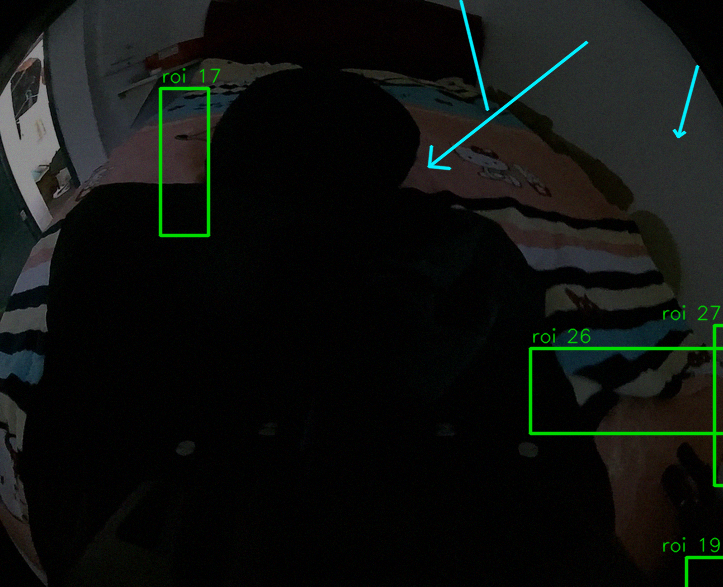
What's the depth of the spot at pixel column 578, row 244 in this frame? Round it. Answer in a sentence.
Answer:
The depth is 39 centimeters.
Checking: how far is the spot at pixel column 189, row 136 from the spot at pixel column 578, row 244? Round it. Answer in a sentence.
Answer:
I get 89 centimeters.
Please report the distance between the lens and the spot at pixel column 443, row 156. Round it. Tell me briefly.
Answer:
Roughly 52 centimeters.
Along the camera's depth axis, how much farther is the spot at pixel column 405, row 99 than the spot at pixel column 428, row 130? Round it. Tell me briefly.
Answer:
Close to 18 centimeters.
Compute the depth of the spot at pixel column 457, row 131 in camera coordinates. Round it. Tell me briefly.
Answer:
Roughly 66 centimeters from the viewpoint.
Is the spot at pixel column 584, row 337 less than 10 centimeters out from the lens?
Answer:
No.
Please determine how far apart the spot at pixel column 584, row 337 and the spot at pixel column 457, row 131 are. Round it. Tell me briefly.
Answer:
Close to 70 centimeters.
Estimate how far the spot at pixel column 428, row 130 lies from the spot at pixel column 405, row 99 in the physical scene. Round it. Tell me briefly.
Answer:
Just about 33 centimeters.
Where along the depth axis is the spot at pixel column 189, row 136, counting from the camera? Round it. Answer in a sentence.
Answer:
The depth is 50 centimeters.
